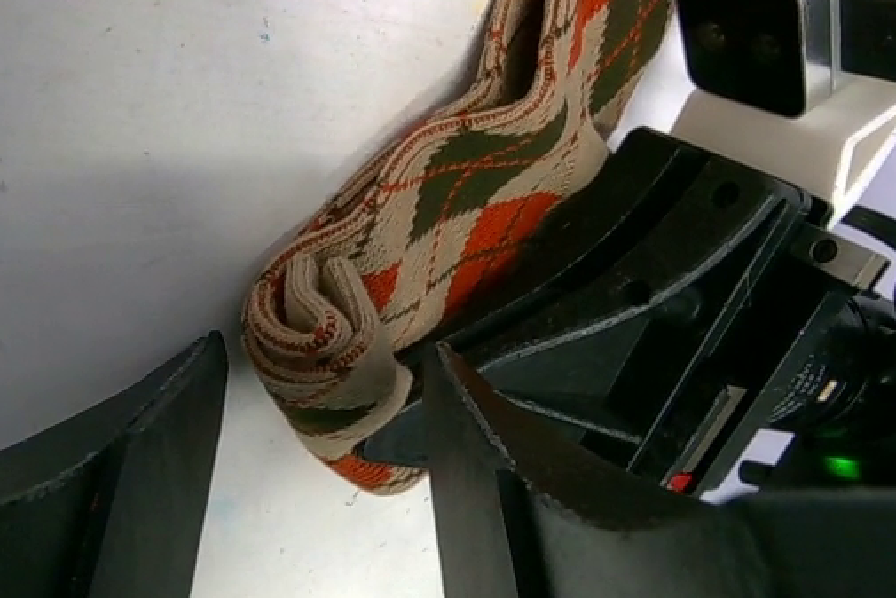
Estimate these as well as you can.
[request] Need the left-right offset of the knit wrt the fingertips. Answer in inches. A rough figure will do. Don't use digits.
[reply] one inch right
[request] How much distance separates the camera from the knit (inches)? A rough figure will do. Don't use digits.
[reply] seven inches
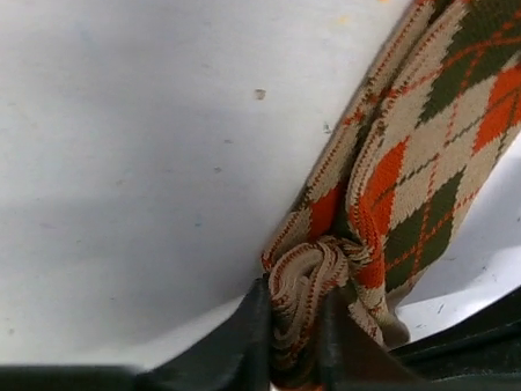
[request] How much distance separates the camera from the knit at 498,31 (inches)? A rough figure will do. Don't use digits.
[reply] six inches
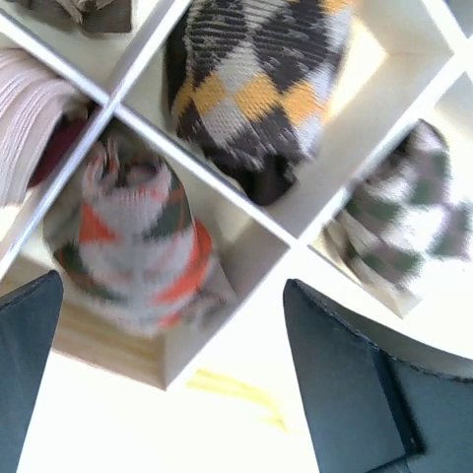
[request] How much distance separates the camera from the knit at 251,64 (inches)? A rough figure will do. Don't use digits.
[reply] five inches
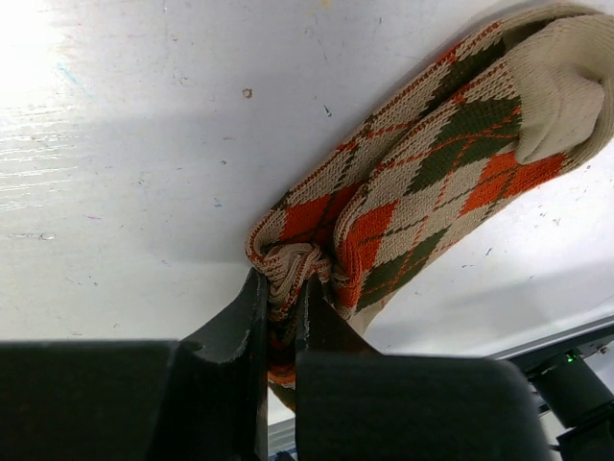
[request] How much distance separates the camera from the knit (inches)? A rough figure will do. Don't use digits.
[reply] five inches
